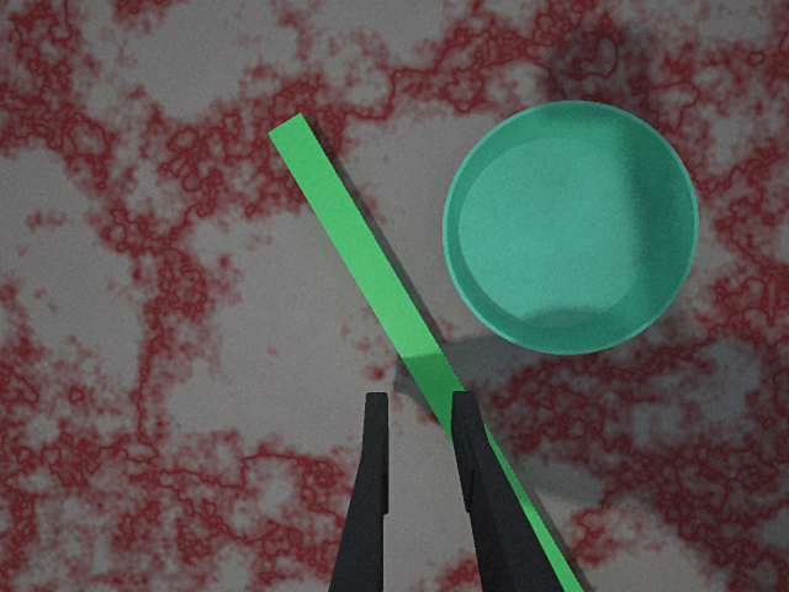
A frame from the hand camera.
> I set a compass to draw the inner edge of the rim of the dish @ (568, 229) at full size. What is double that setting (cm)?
9.2 cm
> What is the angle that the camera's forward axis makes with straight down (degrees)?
4 degrees
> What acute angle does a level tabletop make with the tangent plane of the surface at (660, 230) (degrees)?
65 degrees
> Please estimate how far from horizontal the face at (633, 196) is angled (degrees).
0 degrees
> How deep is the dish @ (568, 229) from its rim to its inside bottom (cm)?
1.8 cm
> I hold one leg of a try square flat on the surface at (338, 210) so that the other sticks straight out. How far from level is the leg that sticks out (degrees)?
90 degrees
